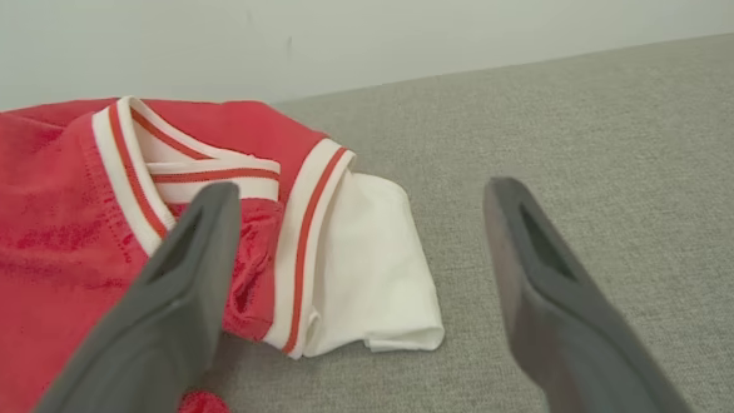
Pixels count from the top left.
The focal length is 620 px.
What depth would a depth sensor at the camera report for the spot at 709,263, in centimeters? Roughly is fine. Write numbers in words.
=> twenty-five centimetres
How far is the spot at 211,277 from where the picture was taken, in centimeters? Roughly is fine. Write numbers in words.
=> nine centimetres
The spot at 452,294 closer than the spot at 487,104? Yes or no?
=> yes
